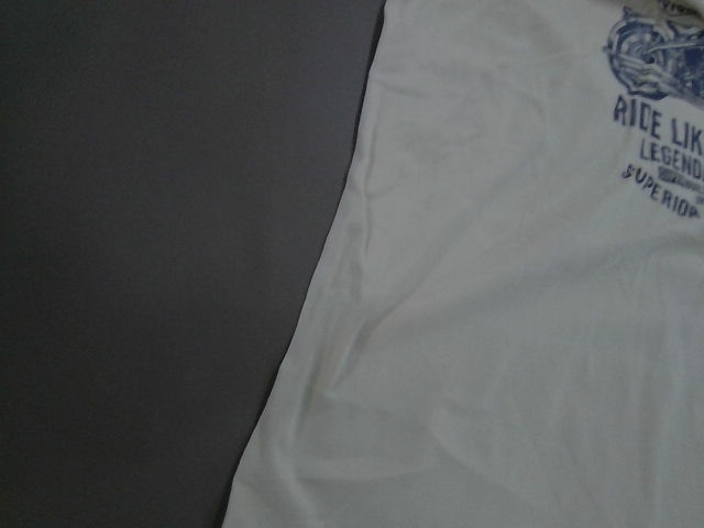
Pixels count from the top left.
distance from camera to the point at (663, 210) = 27cm
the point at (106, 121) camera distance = 21cm
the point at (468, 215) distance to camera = 24cm
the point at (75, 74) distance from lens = 21cm
